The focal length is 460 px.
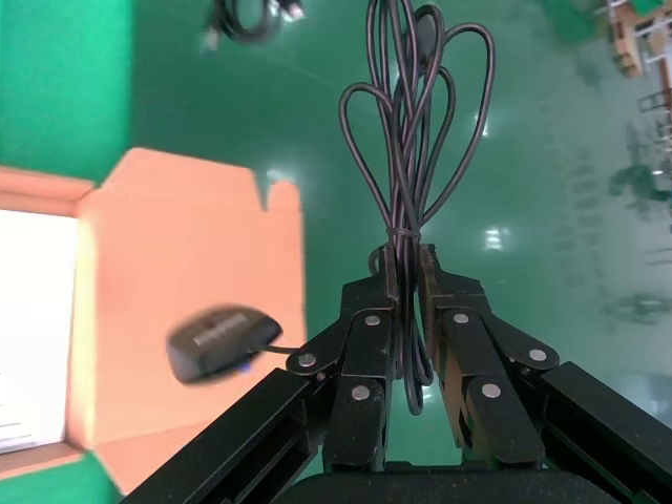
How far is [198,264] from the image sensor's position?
497mm

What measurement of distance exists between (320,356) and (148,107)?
524 millimetres

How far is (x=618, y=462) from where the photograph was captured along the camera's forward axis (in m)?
0.076

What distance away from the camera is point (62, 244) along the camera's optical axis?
0.456 meters

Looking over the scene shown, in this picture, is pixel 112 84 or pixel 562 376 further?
pixel 112 84

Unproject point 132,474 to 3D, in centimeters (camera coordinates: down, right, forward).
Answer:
(20.4, -18.5, 43.3)

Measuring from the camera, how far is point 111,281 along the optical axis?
0.445m

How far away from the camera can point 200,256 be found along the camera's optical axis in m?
0.498

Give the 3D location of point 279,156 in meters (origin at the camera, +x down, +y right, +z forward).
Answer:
(-0.135, -0.078, 0.665)

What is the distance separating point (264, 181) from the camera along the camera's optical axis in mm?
640

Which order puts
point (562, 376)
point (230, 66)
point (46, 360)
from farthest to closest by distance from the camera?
point (230, 66), point (46, 360), point (562, 376)

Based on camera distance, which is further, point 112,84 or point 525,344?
point 112,84

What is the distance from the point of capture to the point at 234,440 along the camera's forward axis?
0.081 m

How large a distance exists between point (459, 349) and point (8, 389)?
1.473 feet

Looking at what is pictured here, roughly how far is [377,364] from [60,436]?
44.6cm

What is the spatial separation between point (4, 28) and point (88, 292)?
26.3 cm

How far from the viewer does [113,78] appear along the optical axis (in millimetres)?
524
